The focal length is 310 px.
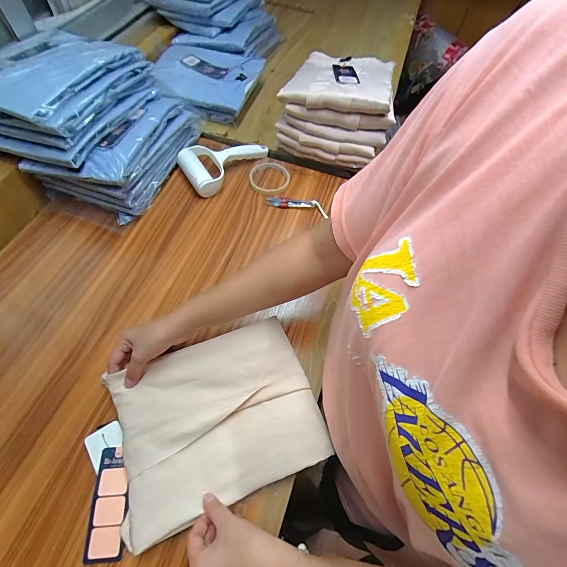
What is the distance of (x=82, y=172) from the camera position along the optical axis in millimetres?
524

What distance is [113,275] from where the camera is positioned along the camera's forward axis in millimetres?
548

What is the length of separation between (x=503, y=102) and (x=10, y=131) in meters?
0.687

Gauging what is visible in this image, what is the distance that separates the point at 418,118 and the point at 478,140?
0.242ft

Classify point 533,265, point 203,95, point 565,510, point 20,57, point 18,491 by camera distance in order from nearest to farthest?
point 565,510 → point 533,265 → point 18,491 → point 20,57 → point 203,95

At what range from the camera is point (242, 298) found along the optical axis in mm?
408

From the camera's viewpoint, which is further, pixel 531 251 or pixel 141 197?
pixel 141 197

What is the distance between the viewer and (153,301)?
532mm

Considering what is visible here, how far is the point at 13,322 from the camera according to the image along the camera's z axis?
1.632 ft

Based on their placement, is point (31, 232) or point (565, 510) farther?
point (31, 232)

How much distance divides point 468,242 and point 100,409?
1.604ft

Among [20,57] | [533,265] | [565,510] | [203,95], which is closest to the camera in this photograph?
[565,510]

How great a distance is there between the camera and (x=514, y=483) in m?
0.145

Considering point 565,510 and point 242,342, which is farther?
point 242,342

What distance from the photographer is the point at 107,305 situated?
525mm

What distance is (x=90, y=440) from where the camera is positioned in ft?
1.364

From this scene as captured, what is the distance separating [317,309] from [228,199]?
303 millimetres

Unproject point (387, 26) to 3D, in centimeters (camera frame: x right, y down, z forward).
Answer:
(35.9, -89.0, 108.0)

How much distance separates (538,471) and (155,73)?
0.817 m

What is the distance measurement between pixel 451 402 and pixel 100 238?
605 millimetres

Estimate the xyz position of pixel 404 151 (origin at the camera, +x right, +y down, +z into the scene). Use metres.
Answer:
(0.097, -0.105, 0.249)

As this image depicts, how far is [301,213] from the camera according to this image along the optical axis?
2.096 feet

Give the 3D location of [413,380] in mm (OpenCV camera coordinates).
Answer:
(83, 61, 198)
